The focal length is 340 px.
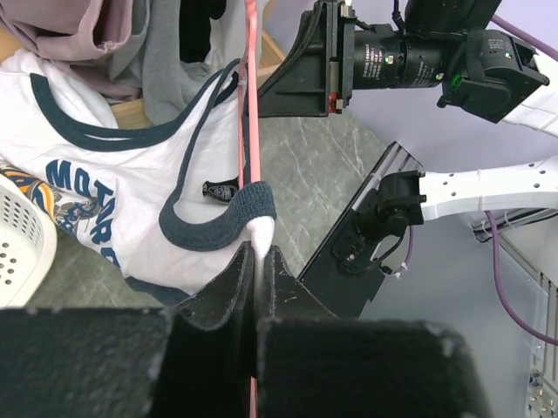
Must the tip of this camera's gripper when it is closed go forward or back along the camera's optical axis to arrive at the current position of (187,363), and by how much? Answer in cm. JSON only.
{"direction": "back", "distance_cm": 10.6}

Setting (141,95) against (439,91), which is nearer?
(141,95)

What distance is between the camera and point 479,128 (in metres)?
0.716

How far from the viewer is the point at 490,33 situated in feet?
1.063

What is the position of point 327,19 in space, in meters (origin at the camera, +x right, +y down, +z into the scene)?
(0.043, -0.167, 0.295)

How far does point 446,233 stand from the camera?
0.767 m

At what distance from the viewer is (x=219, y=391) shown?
0.060m

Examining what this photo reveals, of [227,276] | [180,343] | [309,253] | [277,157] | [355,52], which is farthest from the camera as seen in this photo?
[277,157]

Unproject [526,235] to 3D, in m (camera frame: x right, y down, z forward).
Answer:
(0.605, 0.059, 0.821)

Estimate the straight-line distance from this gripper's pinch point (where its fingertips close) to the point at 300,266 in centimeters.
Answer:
41.7

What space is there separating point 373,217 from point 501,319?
1.338ft

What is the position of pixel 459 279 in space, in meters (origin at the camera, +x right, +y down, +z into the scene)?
(0.384, 0.146, 0.718)

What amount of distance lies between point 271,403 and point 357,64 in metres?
0.339

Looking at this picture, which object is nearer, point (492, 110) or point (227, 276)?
point (227, 276)

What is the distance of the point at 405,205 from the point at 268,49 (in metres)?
0.427

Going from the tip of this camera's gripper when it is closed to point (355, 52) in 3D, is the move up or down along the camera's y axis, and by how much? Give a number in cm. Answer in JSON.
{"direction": "up", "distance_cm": 16.6}

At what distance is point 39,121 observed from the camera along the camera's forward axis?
1.259ft

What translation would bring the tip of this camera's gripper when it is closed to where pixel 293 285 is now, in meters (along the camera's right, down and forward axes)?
(0.010, 0.003, -0.053)

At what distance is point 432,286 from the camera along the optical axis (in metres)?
0.673

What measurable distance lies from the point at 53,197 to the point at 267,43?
522 mm

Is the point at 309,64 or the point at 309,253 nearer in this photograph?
the point at 309,64

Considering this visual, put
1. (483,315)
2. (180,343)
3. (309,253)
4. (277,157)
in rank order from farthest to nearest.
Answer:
(483,315) > (277,157) > (309,253) > (180,343)

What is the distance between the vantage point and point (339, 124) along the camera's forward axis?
76.5 cm

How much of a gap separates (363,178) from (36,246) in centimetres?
57.7

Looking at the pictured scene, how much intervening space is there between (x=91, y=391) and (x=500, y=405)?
0.805 metres

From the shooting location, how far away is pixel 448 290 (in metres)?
0.689

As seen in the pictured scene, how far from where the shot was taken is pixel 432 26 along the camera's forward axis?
0.299 metres
